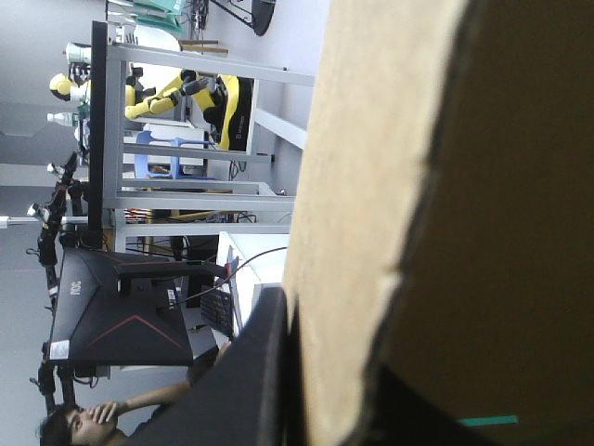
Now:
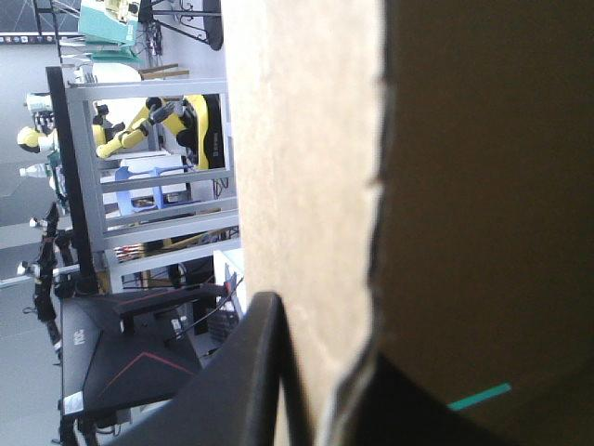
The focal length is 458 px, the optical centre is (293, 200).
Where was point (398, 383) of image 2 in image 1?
on the gripper
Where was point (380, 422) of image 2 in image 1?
on the gripper
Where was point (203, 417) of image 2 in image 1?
on the gripper
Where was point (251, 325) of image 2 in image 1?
on the gripper
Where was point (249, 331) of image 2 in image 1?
on the gripper
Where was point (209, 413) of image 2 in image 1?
on the gripper
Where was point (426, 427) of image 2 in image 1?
on the gripper
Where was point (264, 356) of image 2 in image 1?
on the gripper
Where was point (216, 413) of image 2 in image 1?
on the gripper
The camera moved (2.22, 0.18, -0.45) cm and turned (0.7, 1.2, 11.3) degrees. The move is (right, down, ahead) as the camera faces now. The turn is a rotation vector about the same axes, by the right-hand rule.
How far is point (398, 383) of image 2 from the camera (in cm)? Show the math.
Same point in image 1: it moves with the camera, so can't triangulate
Depth by eye ≈ 7.4 cm
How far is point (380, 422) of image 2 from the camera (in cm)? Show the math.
Same point in image 1: it moves with the camera, so can't triangulate
Depth by eye ≈ 6.3 cm
